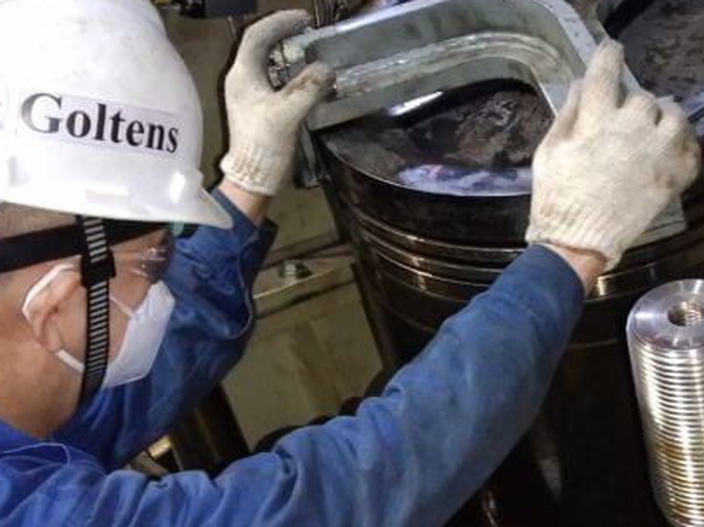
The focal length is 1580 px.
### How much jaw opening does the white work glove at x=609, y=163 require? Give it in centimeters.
11.4 cm, roughly.

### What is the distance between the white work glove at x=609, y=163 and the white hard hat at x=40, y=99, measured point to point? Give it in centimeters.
About 42.6 cm, straight-line.

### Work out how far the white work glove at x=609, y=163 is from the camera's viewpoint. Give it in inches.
I'd estimate 47.5 in.

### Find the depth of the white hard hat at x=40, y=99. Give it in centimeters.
It's roughly 116.6 cm from the lens.

